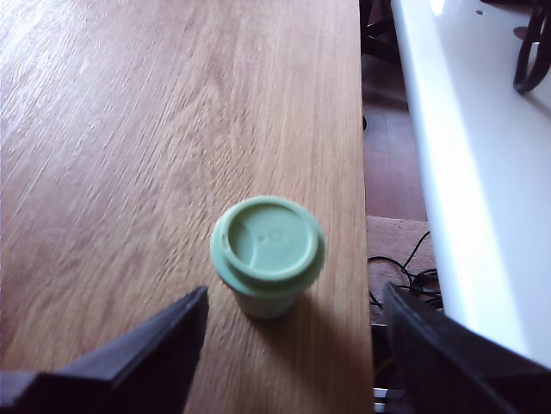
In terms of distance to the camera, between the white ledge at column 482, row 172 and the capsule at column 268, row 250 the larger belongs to the white ledge.
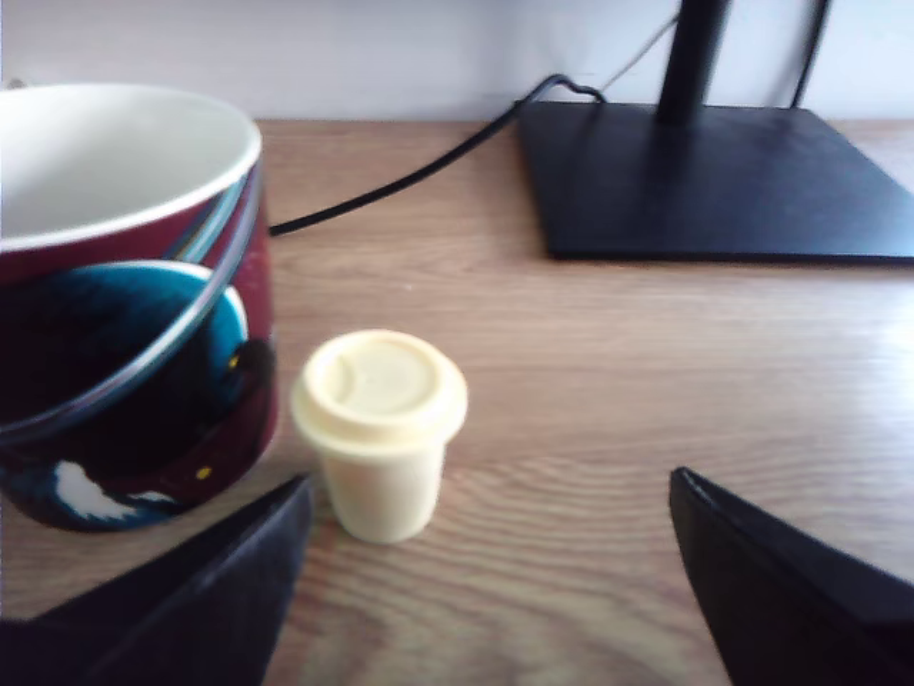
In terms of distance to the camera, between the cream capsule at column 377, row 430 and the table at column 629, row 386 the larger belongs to the table.
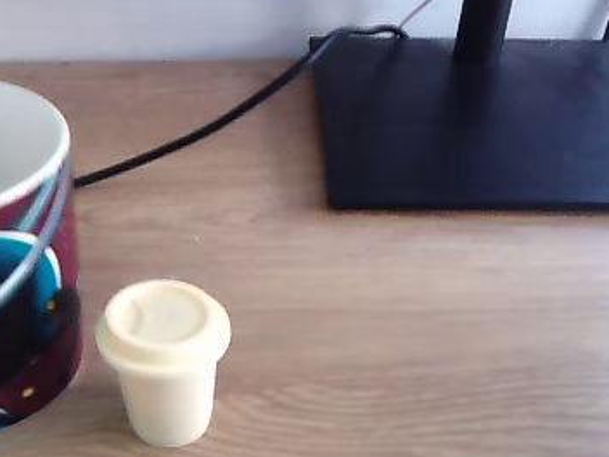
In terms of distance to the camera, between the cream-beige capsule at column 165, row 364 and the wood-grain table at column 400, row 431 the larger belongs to the wood-grain table.
